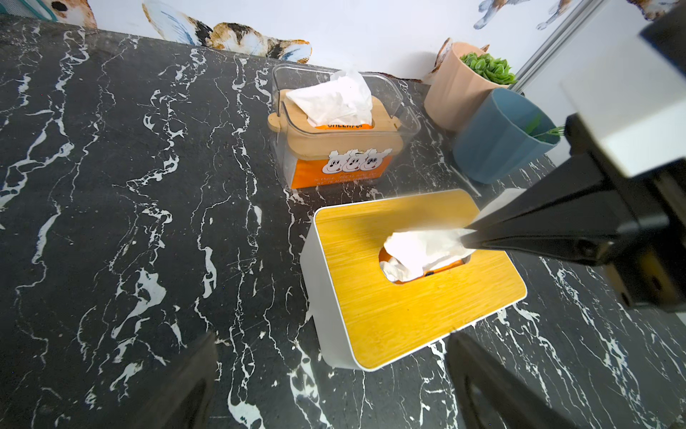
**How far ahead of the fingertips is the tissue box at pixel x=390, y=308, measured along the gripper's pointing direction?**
About 7.7 centimetres

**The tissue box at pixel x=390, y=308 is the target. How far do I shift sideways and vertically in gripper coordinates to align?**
Right: 4.4 centimetres; down: 6.6 centimetres

